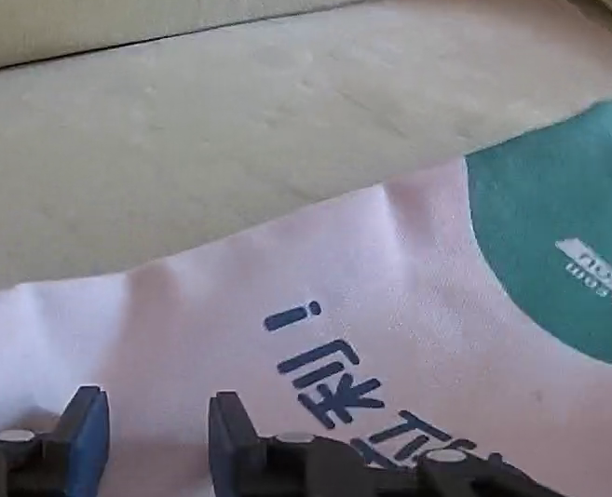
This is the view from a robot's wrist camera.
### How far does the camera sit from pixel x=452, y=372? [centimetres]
about 19 centimetres

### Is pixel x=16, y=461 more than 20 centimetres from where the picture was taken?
no

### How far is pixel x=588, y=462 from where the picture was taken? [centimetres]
about 17 centimetres

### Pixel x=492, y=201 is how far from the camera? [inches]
about 10 inches

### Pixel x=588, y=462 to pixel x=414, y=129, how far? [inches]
about 8 inches

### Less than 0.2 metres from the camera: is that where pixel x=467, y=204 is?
no

